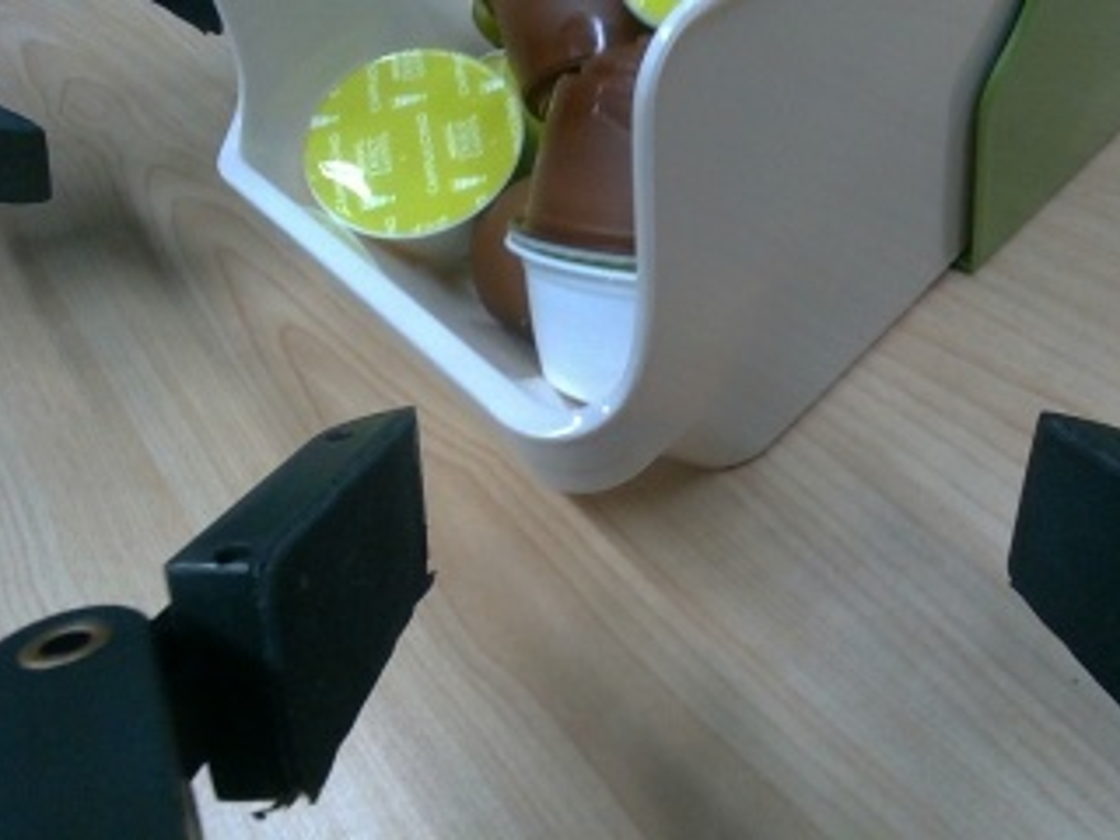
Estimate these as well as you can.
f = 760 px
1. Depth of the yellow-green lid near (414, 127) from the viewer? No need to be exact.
18 centimeters
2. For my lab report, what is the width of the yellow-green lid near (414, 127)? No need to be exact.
5 centimeters
